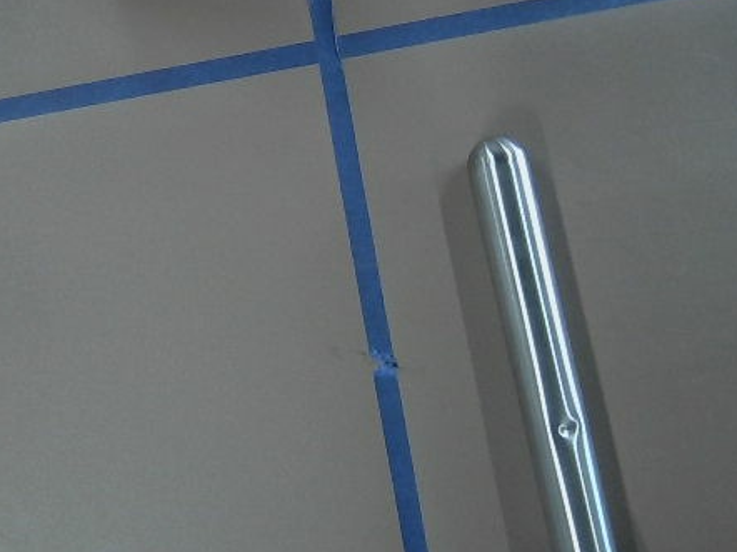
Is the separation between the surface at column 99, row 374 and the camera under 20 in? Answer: yes
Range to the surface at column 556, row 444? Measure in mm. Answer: 321 mm
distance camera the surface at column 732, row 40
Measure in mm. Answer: 333 mm
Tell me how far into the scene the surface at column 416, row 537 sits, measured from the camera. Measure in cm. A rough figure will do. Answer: 34 cm
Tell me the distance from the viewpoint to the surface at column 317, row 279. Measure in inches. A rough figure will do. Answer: 13 in
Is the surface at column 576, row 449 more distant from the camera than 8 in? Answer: yes
